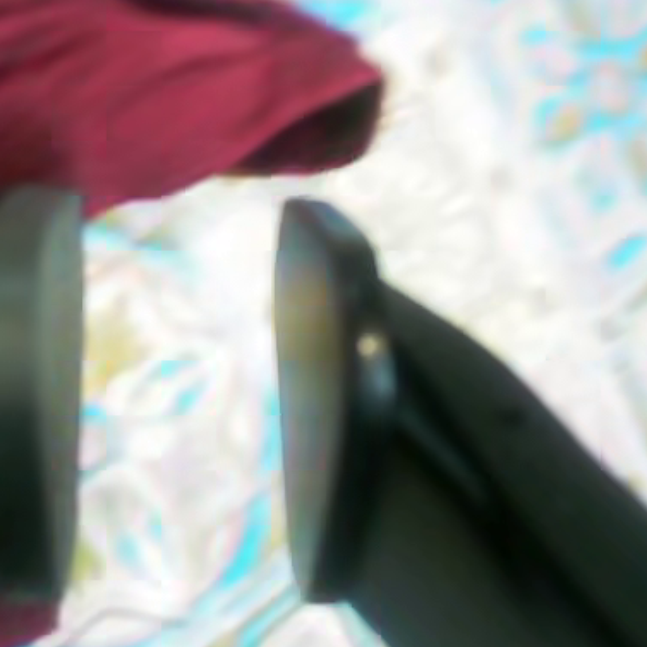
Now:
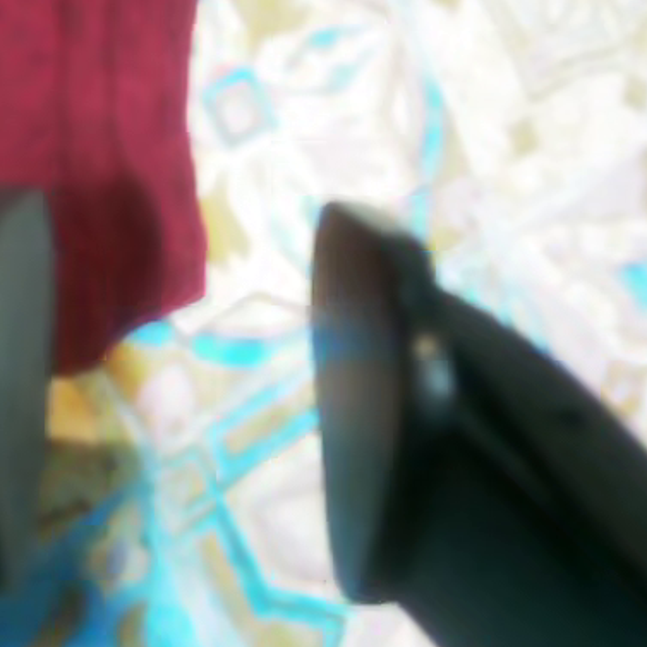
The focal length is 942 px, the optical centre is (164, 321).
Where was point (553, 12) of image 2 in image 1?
hidden
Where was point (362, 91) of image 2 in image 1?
[203, 412]
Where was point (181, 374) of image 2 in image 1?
out of view
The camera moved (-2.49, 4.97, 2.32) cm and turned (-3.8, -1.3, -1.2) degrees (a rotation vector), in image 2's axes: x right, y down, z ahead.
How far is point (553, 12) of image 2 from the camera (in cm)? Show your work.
Match in image 1: hidden, so can't triangulate
Depth ≈ 19.5 cm
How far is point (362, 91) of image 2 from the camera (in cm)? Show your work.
Match in image 1: (203, 412)
Lens distortion: small
With the camera's turn undone = (203, 412) rotated by (3.8, 1.3, 1.2) degrees = (223, 350)
Parallax in y = 350 - 91 = 259 px
Pixels from centre = 350 - 321 = 29 px
Depth = (focal length × move down - pixels from centre × move ahead) / parallax = (942 × 4.97 - 29 × 2.32) / 259 = (4681.74 - 67.28) / 259 = 4614.46 / 259 = 17.8 cm
